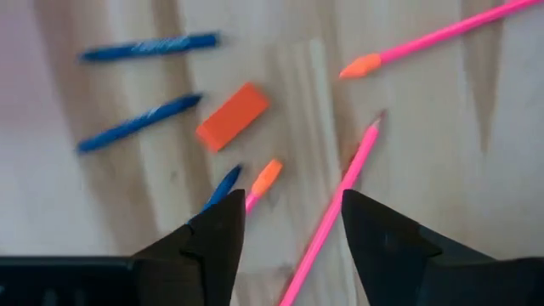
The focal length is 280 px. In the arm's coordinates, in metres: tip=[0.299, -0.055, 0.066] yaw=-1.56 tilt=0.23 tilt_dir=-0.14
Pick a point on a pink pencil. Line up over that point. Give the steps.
Pink pencil: pixel (334, 216)
Spot straight below the gripper: (284, 168)
Offset right in the image ~ 0.037 m
Offset up in the image ~ -0.035 m
Image right, in the arm's axes = (cos(yaw), sin(yaw)) = (cos(-1.56), sin(-1.56)) = (0.011, -1.000)
Image up, in the arm's axes = (-sin(yaw), cos(yaw)) = (1.000, 0.011)
Move = offset right * image right + offset up * image up = 0.037 * (0.011, -1.000) + (-0.035) * (1.000, 0.011) = (-0.035, -0.037) m
Target = tip + move = (0.299, -0.055) + (-0.035, -0.037) = (0.264, -0.092) m
Length of the move = sqrt((-0.035)**2 + (-0.037)**2) = 0.051 m
Lined up before the move (within 0.02 m)? 0.051 >= 0.02, so no
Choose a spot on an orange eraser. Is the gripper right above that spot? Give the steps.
Orange eraser: pixel (234, 116)
Spot straight below the gripper: (284, 168)
Offset right in the image ~ -0.034 m
Offset up in the image ~ 0.035 m
Image right, in the arm's axes = (cos(yaw), sin(yaw)) = (cos(-1.56), sin(-1.56)) = (0.011, -1.000)
Image up, in the arm's axes = (-sin(yaw), cos(yaw)) = (1.000, 0.011)
Move = offset right * image right + offset up * image up = -0.034 * (0.011, -1.000) + 0.035 * (1.000, 0.011) = (0.035, 0.034) m
Target = tip + move = (0.299, -0.055) + (0.035, 0.034) = (0.334, -0.021) m
Length of the move = sqrt(0.035**2 + 0.034**2) = 0.049 m
Lined up (within 0.02 m)? 0.049 >= 0.02, so no
